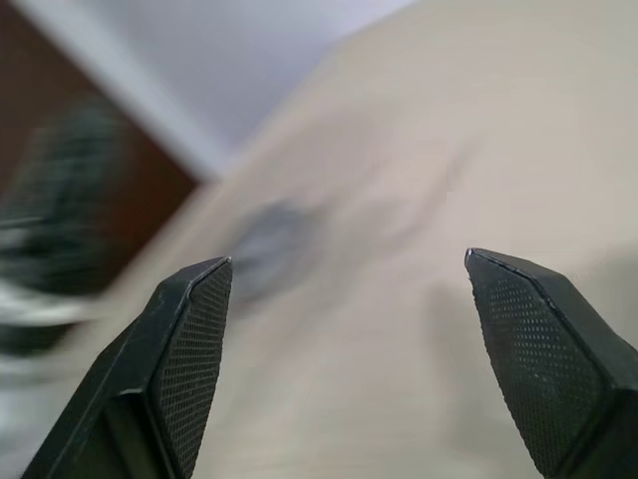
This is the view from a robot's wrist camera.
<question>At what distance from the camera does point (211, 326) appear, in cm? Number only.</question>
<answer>8.6</answer>
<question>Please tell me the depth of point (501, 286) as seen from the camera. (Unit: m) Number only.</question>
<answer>0.085</answer>
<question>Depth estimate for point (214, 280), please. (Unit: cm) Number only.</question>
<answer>8.9</answer>
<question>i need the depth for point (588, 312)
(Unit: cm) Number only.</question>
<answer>6.7</answer>
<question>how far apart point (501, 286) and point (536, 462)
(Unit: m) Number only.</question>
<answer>0.034</answer>
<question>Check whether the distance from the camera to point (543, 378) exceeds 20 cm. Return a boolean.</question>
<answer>False</answer>
